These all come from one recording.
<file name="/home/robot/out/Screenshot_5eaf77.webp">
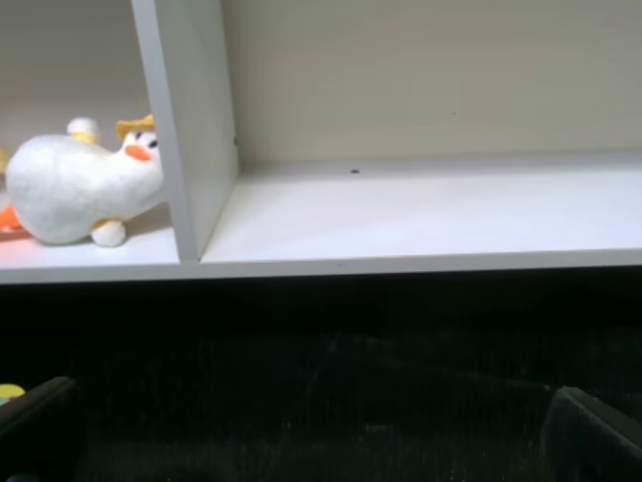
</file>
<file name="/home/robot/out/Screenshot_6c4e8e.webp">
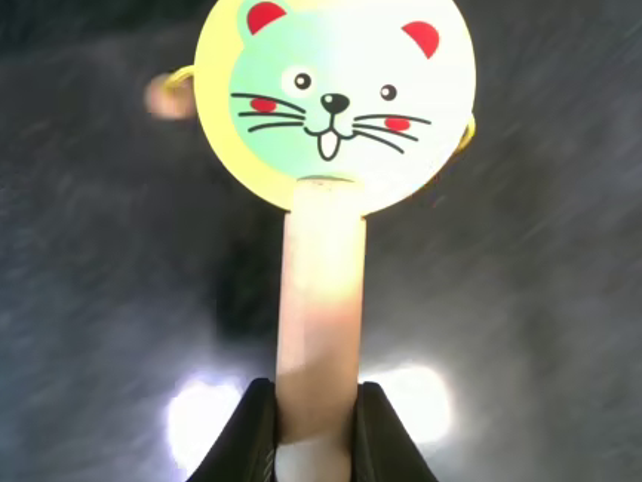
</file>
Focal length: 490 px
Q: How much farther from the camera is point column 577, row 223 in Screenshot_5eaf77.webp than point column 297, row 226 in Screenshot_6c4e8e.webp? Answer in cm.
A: 25.9
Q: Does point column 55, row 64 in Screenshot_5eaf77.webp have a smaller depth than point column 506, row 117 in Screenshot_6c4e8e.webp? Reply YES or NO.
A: NO
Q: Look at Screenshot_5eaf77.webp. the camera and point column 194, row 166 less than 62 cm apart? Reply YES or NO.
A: YES
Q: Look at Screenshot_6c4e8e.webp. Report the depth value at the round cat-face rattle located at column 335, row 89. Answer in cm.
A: 8.2
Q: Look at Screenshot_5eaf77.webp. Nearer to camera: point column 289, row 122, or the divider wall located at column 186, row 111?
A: divider wall located at column 186, row 111
